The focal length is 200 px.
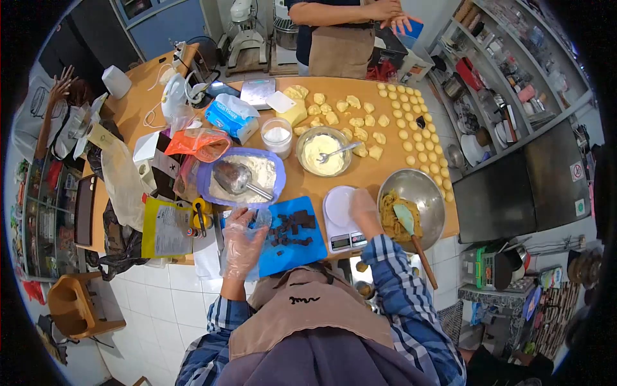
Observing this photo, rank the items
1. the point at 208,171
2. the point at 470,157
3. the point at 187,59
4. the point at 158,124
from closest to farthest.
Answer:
the point at 208,171
the point at 158,124
the point at 187,59
the point at 470,157

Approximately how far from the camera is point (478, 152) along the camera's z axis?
1.34 metres

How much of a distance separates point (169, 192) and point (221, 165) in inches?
7.45

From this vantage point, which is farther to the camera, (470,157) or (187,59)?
(470,157)

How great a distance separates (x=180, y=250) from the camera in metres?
0.47

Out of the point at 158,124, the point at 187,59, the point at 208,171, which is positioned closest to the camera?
the point at 208,171

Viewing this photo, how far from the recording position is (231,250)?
13.30 inches

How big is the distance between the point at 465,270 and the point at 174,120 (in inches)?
86.92

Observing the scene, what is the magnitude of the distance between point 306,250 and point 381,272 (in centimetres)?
25.7

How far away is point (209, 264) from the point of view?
20.82 inches

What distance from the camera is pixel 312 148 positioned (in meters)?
0.63

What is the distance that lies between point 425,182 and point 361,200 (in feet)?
0.99

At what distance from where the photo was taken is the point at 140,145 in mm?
536

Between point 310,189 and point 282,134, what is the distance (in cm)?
19.7

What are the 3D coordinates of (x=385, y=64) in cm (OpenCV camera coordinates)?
(73.9, -125.1, 149.7)

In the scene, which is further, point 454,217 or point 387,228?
point 454,217

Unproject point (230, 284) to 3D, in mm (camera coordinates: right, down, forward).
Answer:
(-146, 167, 320)

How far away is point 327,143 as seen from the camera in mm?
642

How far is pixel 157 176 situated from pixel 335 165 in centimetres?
52.6

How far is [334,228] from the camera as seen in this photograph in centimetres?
58.2

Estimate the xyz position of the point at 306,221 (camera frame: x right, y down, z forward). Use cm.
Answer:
(-0.8, 8.0, 58.8)

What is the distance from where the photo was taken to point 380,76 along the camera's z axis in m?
1.62
